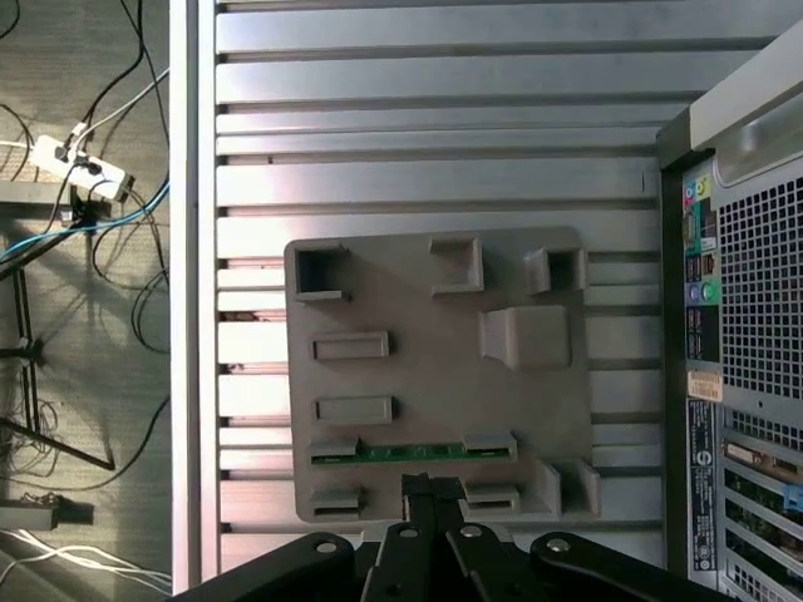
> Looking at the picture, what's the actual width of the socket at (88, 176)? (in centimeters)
8.2
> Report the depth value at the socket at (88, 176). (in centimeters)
120.6
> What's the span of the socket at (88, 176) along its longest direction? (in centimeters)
24.2
